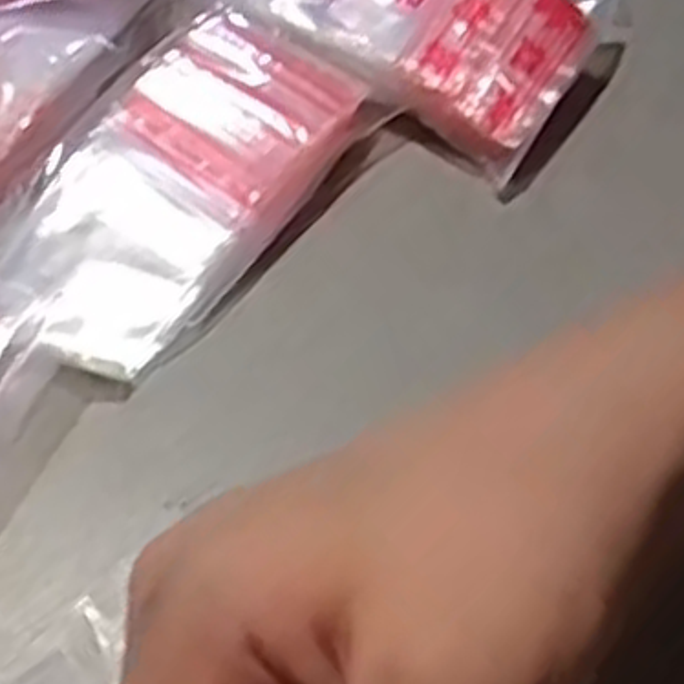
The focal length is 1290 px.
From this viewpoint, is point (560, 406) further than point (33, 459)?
No

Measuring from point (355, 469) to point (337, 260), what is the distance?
14.4 cm

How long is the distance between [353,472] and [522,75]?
0.639 feet

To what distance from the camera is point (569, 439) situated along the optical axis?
220mm

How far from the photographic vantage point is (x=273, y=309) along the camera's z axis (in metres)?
0.342

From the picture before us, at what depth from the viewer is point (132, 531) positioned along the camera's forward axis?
0.311m

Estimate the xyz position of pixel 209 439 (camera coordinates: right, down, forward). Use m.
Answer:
(-0.033, 0.024, 0.322)

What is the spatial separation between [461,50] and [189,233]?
0.316 feet

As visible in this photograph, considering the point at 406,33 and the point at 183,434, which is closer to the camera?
the point at 183,434

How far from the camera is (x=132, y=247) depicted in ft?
1.128

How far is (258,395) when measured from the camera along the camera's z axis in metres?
0.328

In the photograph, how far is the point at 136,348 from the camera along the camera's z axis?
0.333 meters

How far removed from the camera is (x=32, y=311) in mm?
333

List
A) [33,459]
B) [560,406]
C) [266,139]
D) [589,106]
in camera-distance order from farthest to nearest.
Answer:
[589,106], [266,139], [33,459], [560,406]

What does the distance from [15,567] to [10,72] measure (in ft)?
0.455

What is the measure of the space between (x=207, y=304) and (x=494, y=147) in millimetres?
95

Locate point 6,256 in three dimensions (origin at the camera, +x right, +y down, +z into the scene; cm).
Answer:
(-9.0, -2.3, 34.0)

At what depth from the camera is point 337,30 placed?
0.371m

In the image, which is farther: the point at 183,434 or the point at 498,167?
the point at 498,167

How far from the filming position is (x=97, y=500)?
12.41 inches

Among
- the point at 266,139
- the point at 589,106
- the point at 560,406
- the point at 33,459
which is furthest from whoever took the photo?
the point at 589,106

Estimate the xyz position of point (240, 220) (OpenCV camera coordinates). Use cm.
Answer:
(-2.7, -3.3, 34.4)
